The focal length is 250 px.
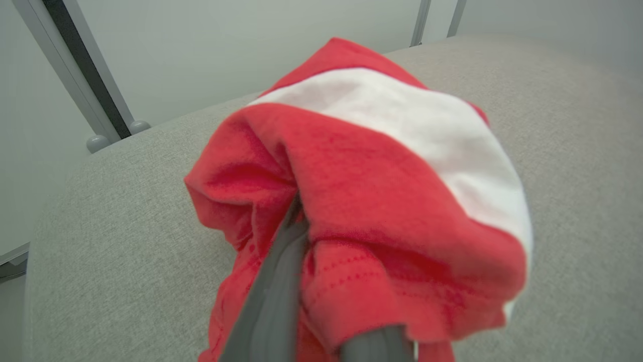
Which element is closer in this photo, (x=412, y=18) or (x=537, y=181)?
(x=537, y=181)

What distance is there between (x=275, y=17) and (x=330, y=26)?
0.631 ft

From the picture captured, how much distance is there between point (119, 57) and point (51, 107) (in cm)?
14.4

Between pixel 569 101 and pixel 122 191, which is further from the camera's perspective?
pixel 569 101

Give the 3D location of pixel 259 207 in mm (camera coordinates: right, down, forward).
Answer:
(-22, 10, 89)

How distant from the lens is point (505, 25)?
2.574ft

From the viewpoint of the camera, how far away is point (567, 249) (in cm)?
16.3

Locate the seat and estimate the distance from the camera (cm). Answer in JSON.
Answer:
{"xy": [126, 227], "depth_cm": 18.3}

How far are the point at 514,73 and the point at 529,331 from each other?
41.0 cm

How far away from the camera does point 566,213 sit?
0.184 meters

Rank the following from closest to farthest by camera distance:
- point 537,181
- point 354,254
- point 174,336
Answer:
point 354,254 < point 174,336 < point 537,181

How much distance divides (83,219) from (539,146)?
0.427 m

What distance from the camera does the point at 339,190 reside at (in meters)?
0.069

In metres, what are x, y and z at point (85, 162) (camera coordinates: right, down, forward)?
(-0.259, -0.020, 0.263)

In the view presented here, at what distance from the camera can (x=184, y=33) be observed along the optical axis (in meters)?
0.482

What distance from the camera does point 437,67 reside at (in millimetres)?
387

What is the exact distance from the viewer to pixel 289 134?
0.247ft

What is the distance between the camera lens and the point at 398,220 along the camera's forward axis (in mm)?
65
